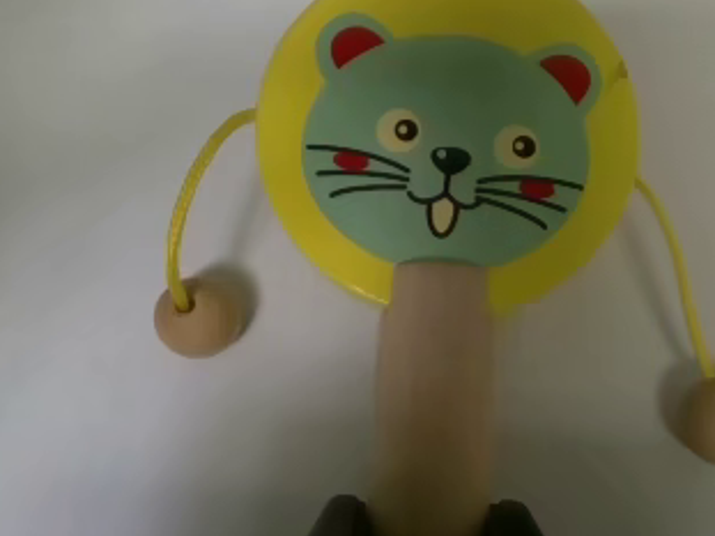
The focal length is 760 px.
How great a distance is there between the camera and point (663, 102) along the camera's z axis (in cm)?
14.2

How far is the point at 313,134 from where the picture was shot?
10.9cm

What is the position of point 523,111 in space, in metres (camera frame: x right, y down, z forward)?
(0.024, -0.022, 0.106)

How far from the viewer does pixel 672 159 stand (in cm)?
13.8

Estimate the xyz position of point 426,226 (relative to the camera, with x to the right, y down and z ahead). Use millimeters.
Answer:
(10, -6, 105)

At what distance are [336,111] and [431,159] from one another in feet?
0.050

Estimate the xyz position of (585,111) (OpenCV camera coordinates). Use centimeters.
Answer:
(3.3, -2.2, 10.6)

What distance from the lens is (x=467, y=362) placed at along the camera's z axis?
100mm

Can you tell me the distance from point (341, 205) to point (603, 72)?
4.3 centimetres

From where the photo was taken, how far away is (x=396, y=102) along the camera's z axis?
4.20 inches

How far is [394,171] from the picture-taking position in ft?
0.347

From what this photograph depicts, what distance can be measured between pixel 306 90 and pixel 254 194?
38 millimetres

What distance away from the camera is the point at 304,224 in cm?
10.8

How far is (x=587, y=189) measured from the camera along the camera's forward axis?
10.4 centimetres

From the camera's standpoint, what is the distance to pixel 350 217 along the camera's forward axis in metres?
0.107
